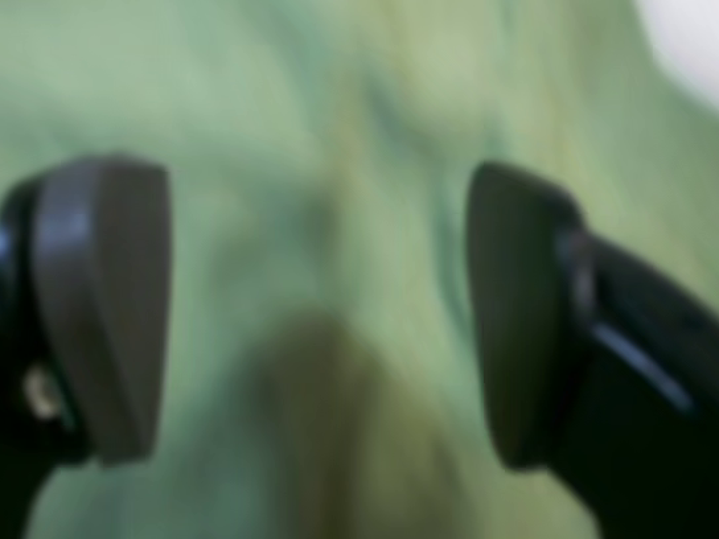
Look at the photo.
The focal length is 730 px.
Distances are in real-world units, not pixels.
- distance the point at x=234, y=274 to the point at x=436, y=304: 4.0 centimeters
- farther from lens, the point at x=528, y=320 or the point at x=383, y=518: the point at x=383, y=518
- the point at x=168, y=519 depth estimate: 12.8 centimeters
- est. distance the point at x=670, y=226 to the point at x=383, y=518: 8.2 centimeters
- sensor-to-point at x=670, y=226 distance: 15.1 centimeters
- depth reading for the point at x=234, y=274: 14.1 centimeters
